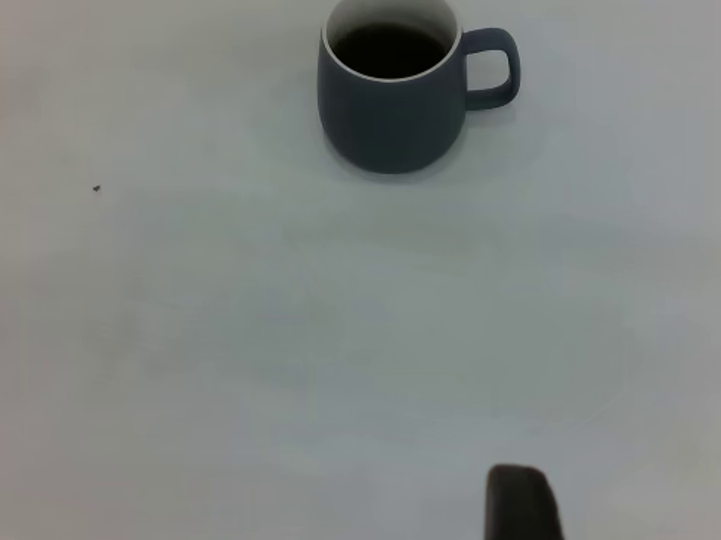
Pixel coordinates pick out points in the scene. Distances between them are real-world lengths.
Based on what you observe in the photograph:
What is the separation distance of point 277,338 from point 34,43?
28.6cm

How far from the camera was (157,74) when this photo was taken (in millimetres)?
617

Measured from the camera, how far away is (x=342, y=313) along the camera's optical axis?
0.527 m

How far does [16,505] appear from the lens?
46.9 centimetres

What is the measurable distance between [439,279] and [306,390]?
0.106m

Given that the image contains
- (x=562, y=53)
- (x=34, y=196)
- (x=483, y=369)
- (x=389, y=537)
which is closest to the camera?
(x=389, y=537)

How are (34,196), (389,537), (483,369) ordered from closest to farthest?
(389,537) < (483,369) < (34,196)

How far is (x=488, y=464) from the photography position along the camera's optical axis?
48.2 centimetres

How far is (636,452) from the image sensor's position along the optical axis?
487mm

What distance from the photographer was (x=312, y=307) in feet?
1.735

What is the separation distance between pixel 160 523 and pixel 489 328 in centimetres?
21.1

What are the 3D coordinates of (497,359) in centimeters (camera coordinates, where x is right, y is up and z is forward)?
(7.8, -5.1, 51.3)

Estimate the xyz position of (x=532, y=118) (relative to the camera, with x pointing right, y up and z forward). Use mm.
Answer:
(115, 101, 601)

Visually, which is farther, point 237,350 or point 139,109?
point 139,109

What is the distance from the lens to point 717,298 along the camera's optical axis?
1.754 feet

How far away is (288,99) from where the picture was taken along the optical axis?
60.7 cm

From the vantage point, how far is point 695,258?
1.797 feet

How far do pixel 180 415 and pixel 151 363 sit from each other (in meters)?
0.037

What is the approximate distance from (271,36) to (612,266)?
0.284 m

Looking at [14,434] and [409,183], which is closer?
[14,434]

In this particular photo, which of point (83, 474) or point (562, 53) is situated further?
point (562, 53)

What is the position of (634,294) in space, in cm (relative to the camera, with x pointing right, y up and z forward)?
(16.3, -1.5, 53.5)

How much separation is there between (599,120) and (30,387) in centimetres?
39.2
